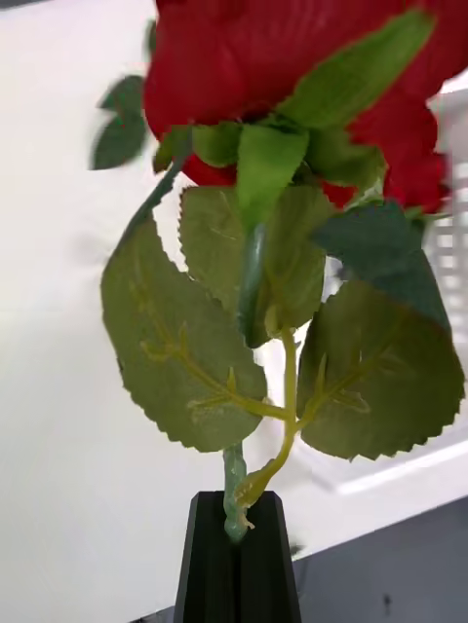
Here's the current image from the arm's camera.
**Which is nearest the camera out of pixel x=107, y=425 and pixel x=452, y=496? Tell me briefly.**
Going with pixel x=107, y=425.

**What's the depth to pixel x=103, y=233? (in cm) Tell me briefly.**
Looks like 41.4 centimeters.

**Compute the depth of pixel x=38, y=590 in camera coordinates. (in cm) Tell me briefly.**
48.6 centimeters, roughly.

**Distance of pixel x=50, y=392 from the lens? (in cm) Tell me briefly.**
43.9 centimeters from the camera.

**Give the 3D distance separating pixel x=164, y=508 and pixel x=149, y=497. (in cm) Tell me briefly.**
I'd say 2.5 centimeters.

**Pixel x=452, y=496 and pixel x=103, y=233: distance? (in cm) Tell me briefly.**
Roughly 60.1 centimeters.

**What's the spatial distance between pixel x=38, y=590 and pixel x=50, y=392? (in cm) Tell me briefly.**
About 27.2 centimeters.

